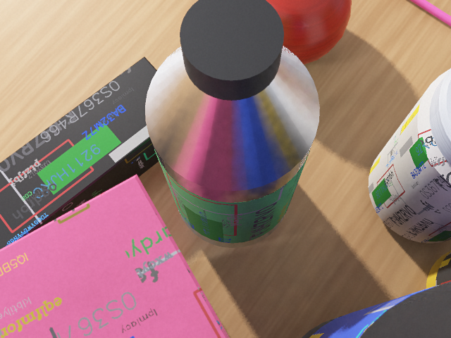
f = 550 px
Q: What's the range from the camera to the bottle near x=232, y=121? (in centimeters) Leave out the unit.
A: 17.7
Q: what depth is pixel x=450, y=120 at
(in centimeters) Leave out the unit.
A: 20.6
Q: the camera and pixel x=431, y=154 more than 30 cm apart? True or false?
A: false
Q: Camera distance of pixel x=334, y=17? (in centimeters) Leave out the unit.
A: 29.4
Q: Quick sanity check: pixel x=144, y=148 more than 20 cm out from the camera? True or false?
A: true
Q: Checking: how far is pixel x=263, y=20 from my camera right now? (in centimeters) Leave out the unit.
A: 16.0
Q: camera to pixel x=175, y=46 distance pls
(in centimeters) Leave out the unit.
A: 34.6
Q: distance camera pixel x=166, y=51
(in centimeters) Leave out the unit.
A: 34.5
